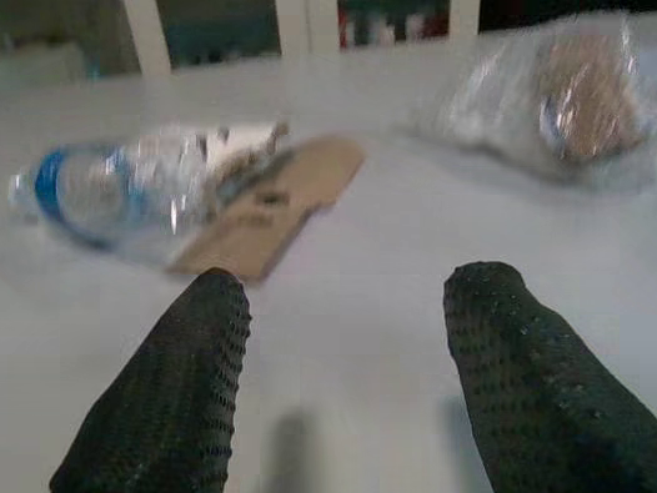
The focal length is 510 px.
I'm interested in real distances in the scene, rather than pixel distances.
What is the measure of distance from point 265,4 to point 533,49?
2.791 feet

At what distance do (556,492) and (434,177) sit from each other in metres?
0.243

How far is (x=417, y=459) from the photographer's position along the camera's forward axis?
0.133 m

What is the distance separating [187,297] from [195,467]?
31 mm

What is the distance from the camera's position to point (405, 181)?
0.960 feet

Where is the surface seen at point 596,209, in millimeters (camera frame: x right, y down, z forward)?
(125, -17, 241)

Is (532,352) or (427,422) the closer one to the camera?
(532,352)

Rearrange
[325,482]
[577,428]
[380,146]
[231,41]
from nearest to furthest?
[577,428] < [325,482] < [380,146] < [231,41]

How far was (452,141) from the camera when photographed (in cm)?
33.1

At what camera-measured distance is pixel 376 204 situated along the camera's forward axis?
0.270 m

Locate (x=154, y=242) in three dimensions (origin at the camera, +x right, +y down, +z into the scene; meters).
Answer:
(-0.089, -0.002, 0.253)

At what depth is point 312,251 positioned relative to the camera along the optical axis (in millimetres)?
233

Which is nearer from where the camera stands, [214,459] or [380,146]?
[214,459]

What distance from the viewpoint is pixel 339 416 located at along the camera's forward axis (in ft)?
0.483

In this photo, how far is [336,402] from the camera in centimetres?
15.2

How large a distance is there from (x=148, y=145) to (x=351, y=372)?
0.609 feet

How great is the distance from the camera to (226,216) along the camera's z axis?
26.4cm

